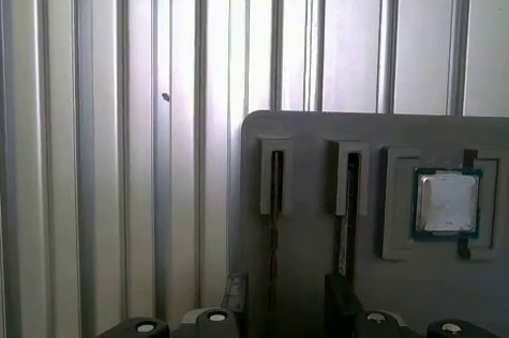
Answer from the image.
> Does the square processor at x=445, y=201 measure less than 79 millimetres from side to side? True or false?
true
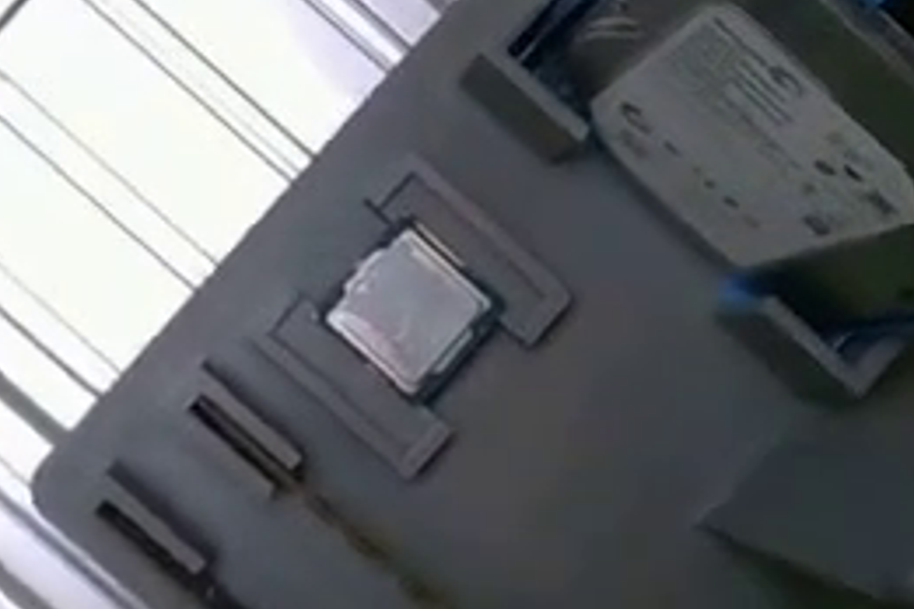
> Does the processor chip at x=411, y=313 measure less than 80 millimetres from side to side? True or false?
true
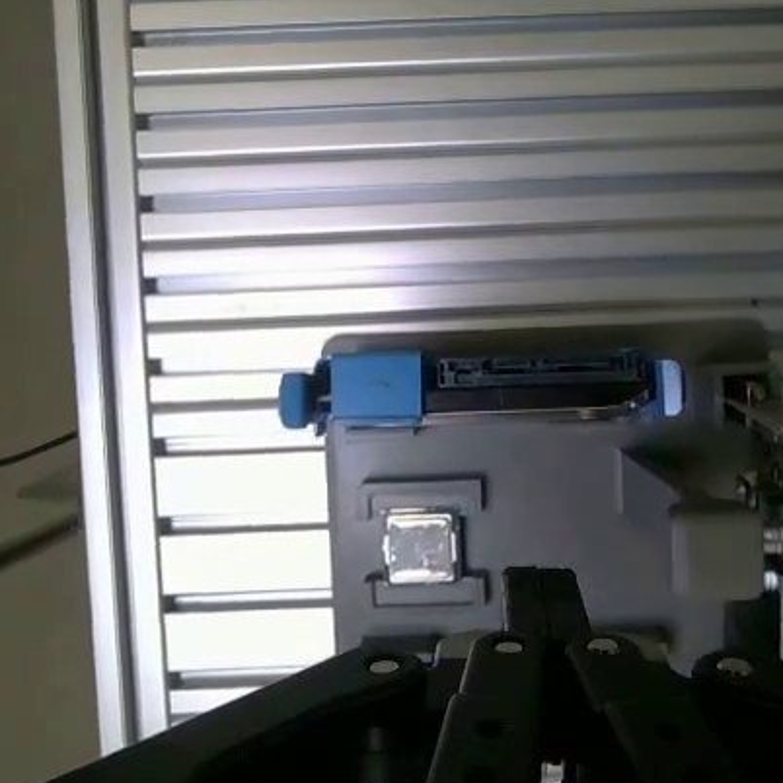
> Does the square silver chip at x=419, y=538 measure less than 64 millimetres from side to side? True or false?
true
